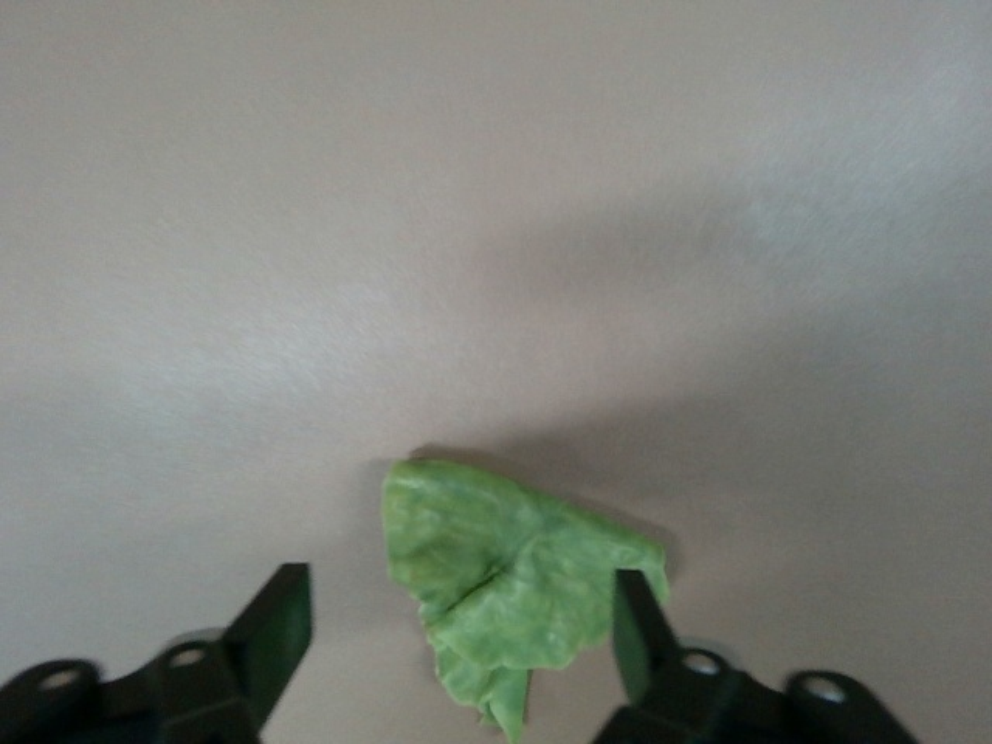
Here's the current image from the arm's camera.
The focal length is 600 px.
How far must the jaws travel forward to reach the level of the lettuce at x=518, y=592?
5.4 cm.
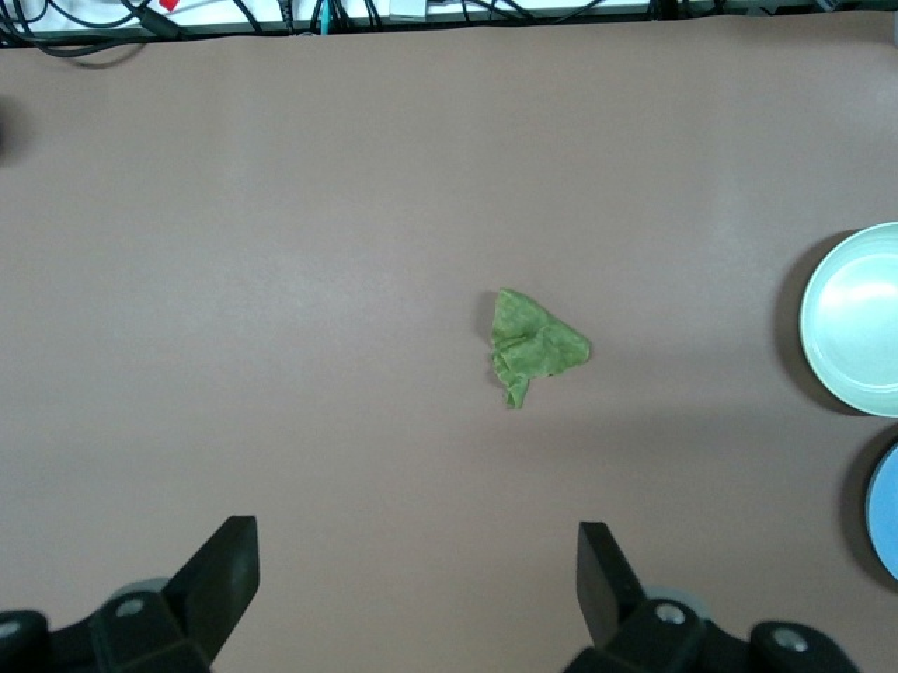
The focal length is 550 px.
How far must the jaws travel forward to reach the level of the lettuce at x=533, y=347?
40.1 cm.
